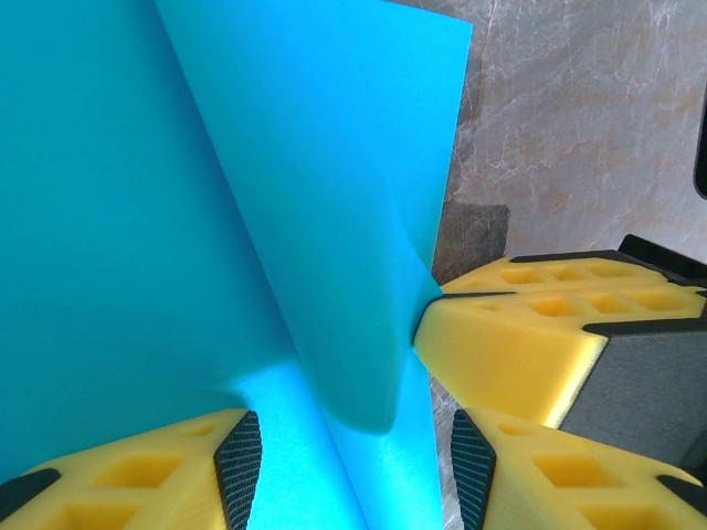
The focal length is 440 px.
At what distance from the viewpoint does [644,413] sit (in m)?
0.091

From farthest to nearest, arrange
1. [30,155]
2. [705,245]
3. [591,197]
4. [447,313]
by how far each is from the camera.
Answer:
1. [705,245]
2. [591,197]
3. [447,313]
4. [30,155]

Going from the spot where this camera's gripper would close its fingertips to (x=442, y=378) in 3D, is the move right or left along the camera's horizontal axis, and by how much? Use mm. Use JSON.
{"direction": "right", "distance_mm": 21}

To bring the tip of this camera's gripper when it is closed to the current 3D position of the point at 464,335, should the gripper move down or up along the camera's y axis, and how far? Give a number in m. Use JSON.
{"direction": "up", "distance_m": 0.019}

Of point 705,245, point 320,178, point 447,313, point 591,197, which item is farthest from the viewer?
point 705,245

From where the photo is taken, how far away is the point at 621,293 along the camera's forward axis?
0.104 meters

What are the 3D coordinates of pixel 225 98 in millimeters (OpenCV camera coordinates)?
(-18, -25, 65)

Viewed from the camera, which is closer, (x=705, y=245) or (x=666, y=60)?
(x=666, y=60)

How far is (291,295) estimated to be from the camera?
0.085 meters

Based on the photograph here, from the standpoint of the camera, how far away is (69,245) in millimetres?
61

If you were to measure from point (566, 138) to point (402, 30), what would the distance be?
0.095 m

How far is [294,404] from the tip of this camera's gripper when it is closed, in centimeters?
1.5

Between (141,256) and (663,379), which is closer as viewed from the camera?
(141,256)

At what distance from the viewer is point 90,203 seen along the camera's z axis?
61 millimetres

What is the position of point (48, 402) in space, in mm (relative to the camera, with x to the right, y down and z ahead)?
(-45, 21, 65)

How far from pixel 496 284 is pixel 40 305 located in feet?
0.321

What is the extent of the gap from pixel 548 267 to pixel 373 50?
0.258 ft

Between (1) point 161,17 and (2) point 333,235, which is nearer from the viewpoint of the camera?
(1) point 161,17

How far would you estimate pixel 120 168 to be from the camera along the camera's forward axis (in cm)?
6.2

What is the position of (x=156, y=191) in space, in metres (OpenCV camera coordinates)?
(-0.029, -0.011, 0.066)

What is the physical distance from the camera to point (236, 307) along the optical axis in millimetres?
82

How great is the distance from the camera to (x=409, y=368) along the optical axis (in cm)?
11.1

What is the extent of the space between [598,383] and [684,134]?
0.243 meters

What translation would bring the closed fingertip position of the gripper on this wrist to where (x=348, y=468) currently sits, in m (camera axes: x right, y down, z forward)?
(-0.001, 0.020, 0.023)

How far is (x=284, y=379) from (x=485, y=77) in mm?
90

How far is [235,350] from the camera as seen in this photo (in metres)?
0.085

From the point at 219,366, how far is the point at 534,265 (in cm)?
9.1
